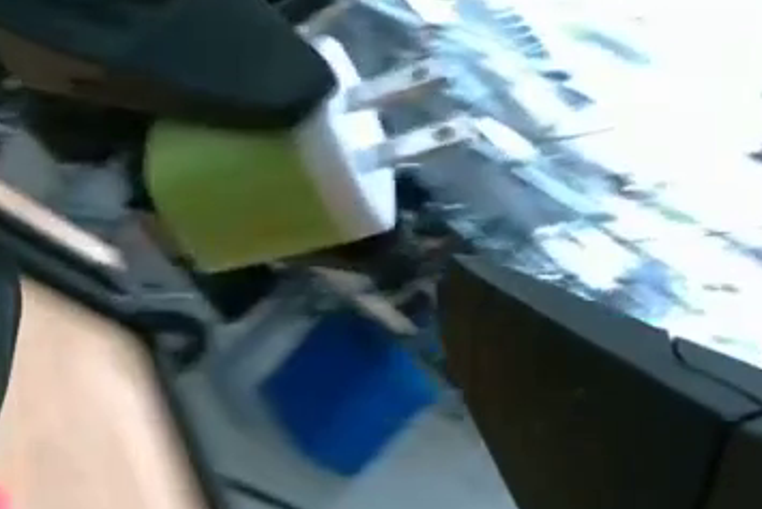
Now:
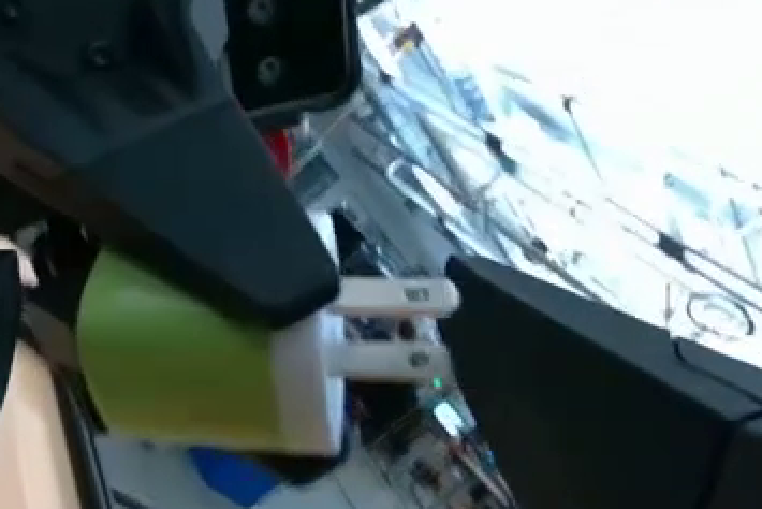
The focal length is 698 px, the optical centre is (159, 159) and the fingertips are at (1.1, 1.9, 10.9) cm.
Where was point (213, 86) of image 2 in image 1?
out of view
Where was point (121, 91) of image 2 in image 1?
out of view
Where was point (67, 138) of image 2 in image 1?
[106, 45]
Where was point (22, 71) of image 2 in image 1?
[59, 9]
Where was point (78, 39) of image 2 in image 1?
out of view
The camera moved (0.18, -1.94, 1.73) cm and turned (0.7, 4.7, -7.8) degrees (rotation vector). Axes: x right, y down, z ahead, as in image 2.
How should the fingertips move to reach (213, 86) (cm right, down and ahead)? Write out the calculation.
In image 1: out of view, so can't triangulate
Depth by eye ≈ 10.8 cm
Right of the camera = (x - centre x) · depth / focal length = (213 - 159) · 10.8 / 698 = 0.8 cm
Down from the camera = (y - centre y) · depth / focal length = (86 - 159) · 10.8 / 698 = -1.1 cm
Offset = (right, down, depth) - fingertips = (0.8, -1.1, 10.8) - (1.1, 1.9, 10.9) = (-0.3, -3.0, -0.1) cm
Between the fingers? no
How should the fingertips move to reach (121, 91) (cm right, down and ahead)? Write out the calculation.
In image 1: out of view, so can't triangulate
Depth by eye ≈ 11.0 cm
Right of the camera = (x - centre x) · depth / focal length = (121 - 159) · 11.0 / 698 = -0.6 cm
Down from the camera = (y - centre y) · depth / focal length = (91 - 159) · 11.0 / 698 = -1.1 cm
Offset = (right, down, depth) - fingertips = (-0.6, -1.1, 11.0) - (1.1, 1.9, 10.9) = (-1.7, -3.0, 0.1) cm
Between the fingers? no
